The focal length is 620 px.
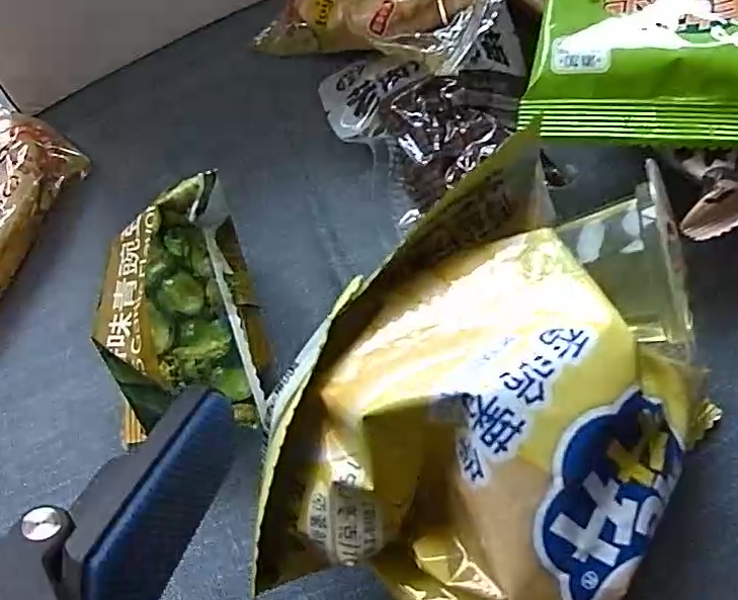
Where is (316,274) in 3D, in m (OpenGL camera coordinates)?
(-0.015, 0.007, -0.174)

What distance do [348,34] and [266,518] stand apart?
143mm

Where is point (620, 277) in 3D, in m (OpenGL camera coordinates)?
(0.048, 0.004, -0.114)

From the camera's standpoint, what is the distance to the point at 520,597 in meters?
0.082

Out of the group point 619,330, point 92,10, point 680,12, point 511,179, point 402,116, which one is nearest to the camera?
point 619,330

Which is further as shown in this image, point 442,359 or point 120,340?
point 120,340

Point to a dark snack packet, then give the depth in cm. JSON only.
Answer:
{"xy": [435, 127], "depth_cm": 16.7}

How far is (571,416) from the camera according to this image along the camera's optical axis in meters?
0.084

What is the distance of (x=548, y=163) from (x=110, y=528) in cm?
13.9

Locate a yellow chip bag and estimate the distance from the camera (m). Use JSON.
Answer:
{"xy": [496, 451], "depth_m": 0.085}

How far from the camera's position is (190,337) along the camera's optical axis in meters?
0.143

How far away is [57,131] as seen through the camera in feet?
0.734

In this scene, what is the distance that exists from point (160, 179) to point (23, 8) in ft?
0.297

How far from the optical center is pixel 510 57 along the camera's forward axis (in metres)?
0.174

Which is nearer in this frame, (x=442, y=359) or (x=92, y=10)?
(x=442, y=359)

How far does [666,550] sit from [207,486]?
101 millimetres

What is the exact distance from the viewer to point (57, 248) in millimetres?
198

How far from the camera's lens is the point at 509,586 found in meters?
0.082

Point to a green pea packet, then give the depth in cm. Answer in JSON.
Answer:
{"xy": [182, 300], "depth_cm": 14.3}

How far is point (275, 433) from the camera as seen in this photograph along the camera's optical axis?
0.335 feet
